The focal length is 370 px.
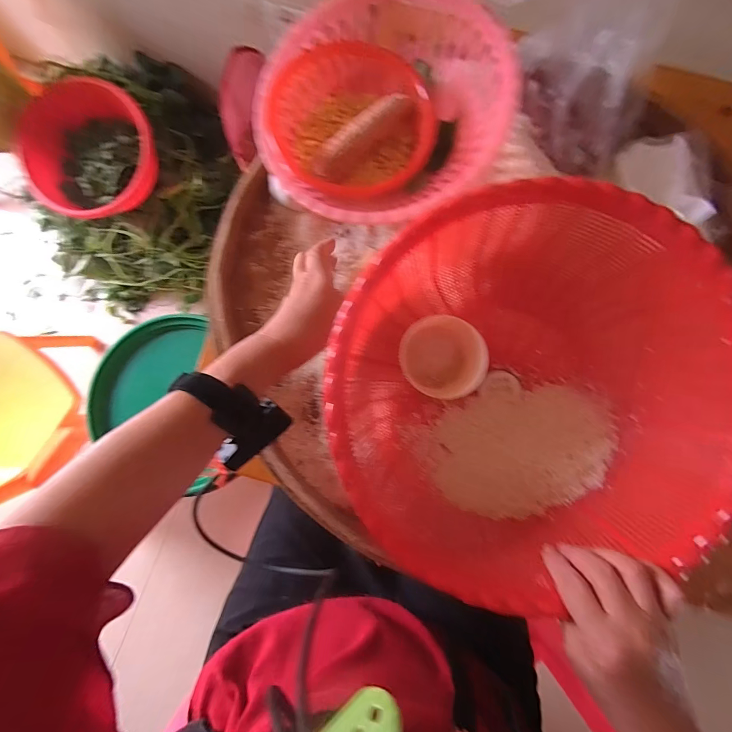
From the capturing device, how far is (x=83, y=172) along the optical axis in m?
0.900

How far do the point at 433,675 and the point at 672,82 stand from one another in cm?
81.7

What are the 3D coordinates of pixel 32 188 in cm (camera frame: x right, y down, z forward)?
(-80.5, -42.7, 90.2)

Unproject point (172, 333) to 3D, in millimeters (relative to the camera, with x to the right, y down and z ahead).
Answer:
(-365, -61, 707)

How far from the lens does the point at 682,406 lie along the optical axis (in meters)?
0.362

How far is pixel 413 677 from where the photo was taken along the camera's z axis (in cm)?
33.7

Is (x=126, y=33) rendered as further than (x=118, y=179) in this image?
Yes

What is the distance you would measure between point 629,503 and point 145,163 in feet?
3.572

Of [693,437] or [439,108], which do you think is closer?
[693,437]

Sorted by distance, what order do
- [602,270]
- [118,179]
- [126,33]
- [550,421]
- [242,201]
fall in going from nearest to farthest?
1. [602,270]
2. [550,421]
3. [242,201]
4. [118,179]
5. [126,33]

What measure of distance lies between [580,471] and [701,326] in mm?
180

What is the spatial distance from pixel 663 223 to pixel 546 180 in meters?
0.100

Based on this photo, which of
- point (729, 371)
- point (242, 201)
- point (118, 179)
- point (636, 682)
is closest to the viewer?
point (636, 682)

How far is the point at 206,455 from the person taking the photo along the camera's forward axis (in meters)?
0.298

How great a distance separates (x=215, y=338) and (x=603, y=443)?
0.447 metres

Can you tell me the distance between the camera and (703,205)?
42.4cm

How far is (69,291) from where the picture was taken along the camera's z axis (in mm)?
1065

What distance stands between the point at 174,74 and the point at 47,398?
3.098ft

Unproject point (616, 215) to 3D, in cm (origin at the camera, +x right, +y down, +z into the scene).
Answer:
(20.9, -12.6, 31.2)

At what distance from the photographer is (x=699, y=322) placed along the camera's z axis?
336 millimetres

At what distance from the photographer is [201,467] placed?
0.977ft

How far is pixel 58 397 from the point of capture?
2.800 ft

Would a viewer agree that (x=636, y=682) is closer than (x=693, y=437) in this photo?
Yes
